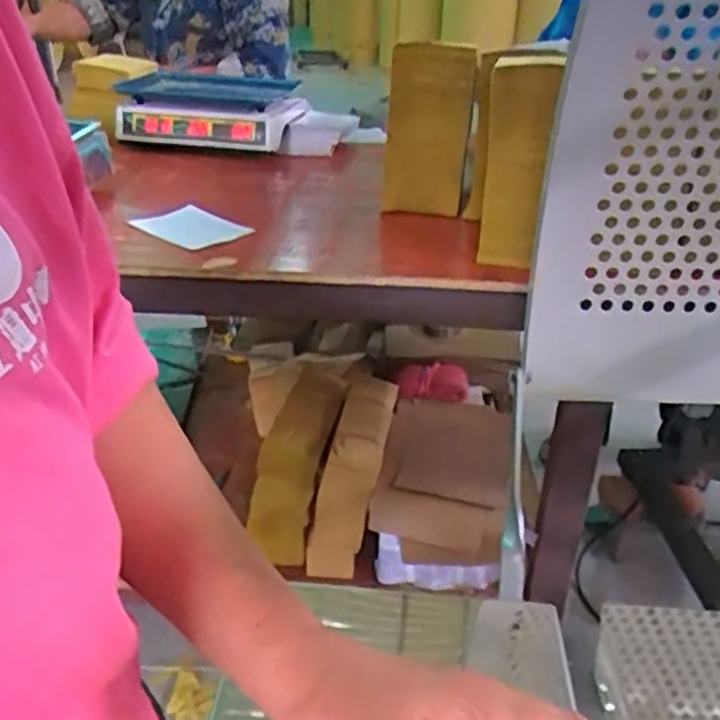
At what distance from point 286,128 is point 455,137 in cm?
40.4

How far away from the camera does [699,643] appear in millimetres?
571

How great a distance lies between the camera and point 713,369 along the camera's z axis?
2.266 ft

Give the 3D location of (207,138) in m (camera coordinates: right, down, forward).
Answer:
(-0.269, -0.390, 1.252)

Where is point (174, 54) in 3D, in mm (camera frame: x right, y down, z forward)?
(-398, -659, 1529)

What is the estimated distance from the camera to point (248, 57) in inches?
57.70

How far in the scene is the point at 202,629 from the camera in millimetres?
339

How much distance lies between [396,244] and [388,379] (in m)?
0.293

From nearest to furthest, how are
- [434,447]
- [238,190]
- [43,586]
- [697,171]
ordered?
[43,586] → [697,171] → [434,447] → [238,190]

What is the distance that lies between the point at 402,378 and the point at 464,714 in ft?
3.148

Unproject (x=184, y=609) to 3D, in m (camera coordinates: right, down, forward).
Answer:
(-0.085, 0.121, 0.344)

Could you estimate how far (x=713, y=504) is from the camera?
174.5cm

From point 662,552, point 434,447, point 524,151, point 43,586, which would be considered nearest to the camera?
point 43,586

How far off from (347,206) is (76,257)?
835 mm

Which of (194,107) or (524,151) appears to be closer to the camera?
(524,151)

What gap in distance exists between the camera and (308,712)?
28.6 centimetres

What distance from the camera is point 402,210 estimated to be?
101.3 cm

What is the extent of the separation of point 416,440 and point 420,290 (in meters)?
0.301

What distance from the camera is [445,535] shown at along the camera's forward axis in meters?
0.984

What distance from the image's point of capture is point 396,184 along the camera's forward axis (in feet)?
3.318

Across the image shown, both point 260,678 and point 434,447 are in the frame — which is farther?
point 434,447

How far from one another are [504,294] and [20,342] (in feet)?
2.087

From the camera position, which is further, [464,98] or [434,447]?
[434,447]
